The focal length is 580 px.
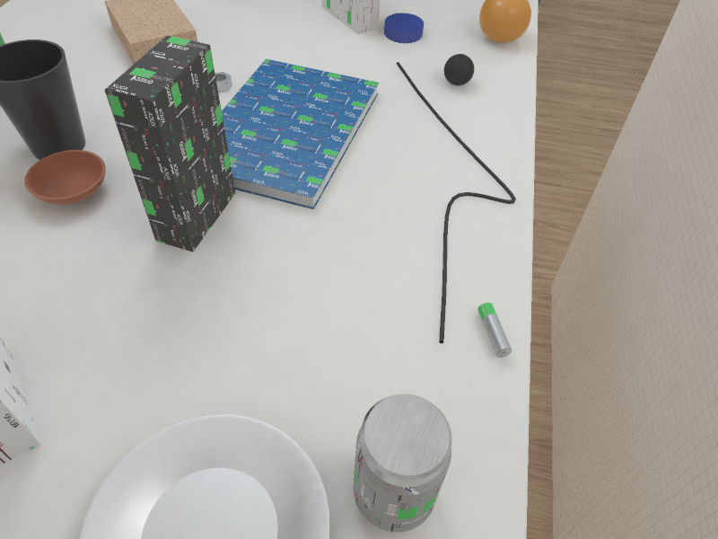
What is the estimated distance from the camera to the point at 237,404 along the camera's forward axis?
0.467 m

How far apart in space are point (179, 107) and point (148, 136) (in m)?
0.036

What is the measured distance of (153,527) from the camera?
400 millimetres

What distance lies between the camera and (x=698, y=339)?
71.3cm

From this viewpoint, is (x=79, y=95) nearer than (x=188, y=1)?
Yes

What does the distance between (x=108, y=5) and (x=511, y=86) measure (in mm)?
572

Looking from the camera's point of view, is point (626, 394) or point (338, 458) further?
point (626, 394)

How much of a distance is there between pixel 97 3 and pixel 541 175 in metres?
1.402

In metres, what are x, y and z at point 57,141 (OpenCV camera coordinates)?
(-0.328, -0.139, 0.633)

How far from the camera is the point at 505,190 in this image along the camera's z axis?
0.643 meters

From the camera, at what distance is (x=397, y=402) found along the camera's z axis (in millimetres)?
365

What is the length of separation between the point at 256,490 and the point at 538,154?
175.9 cm

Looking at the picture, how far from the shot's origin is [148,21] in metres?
0.792

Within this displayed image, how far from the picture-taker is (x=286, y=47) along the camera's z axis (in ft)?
2.728

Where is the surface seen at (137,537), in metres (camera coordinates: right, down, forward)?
(-0.150, 0.182, 0.395)

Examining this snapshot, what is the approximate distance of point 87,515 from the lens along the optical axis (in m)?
0.391

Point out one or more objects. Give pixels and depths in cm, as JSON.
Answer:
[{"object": "nut", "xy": [223, 82], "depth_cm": 74.3}, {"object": "jar", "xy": [401, 462], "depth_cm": 34.0}, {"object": "ball", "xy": [459, 69], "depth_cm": 75.0}]

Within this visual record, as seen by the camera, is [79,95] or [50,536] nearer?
[50,536]
